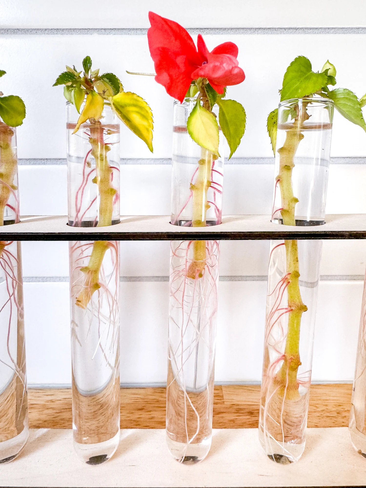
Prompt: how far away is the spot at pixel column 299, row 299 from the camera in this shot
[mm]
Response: 259

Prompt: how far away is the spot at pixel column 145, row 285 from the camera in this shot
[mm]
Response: 322

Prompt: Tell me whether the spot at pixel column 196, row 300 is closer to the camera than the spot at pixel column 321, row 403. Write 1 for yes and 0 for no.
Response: 1

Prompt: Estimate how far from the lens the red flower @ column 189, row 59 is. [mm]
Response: 233

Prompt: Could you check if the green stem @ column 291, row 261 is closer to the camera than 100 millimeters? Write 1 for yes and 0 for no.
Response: 0

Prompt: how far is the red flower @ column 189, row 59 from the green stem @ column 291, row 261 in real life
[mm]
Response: 96

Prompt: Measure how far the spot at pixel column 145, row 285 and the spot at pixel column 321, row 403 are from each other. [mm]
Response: 115

